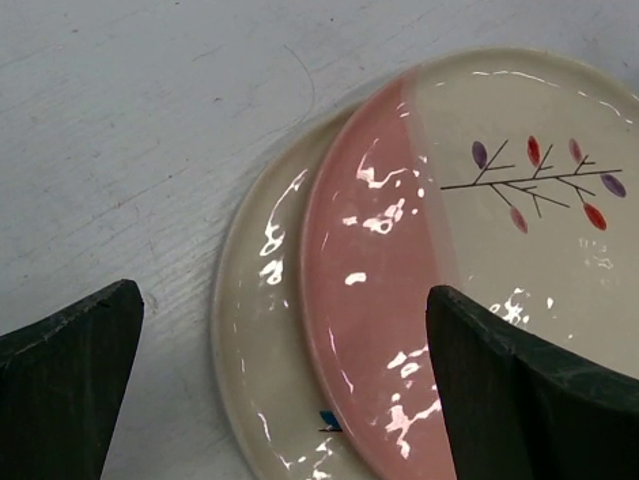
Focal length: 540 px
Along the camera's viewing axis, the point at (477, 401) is 10.7 cm out.
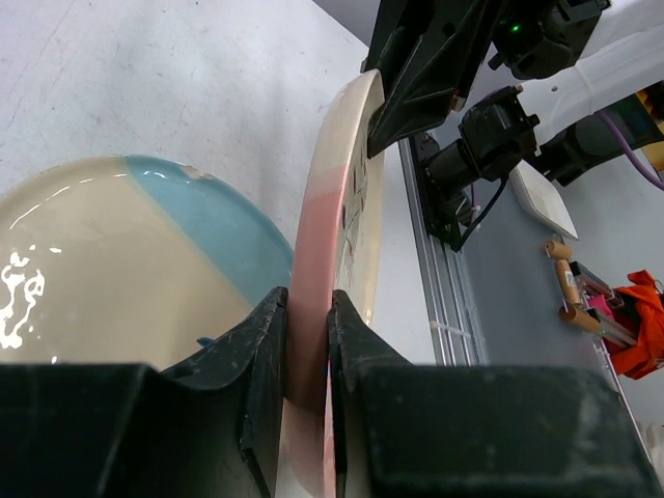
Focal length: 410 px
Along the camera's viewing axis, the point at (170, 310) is 24.1 cm out.
